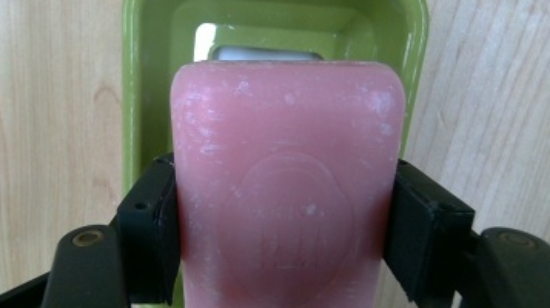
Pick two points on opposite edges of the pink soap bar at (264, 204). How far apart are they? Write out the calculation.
Actual size ≈ 4.7 cm
Edges: (179, 204), (389, 204)
Apparent size = 389 - 179 = 210 px
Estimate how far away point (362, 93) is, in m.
0.065
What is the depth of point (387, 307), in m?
0.159
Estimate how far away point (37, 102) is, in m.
0.150
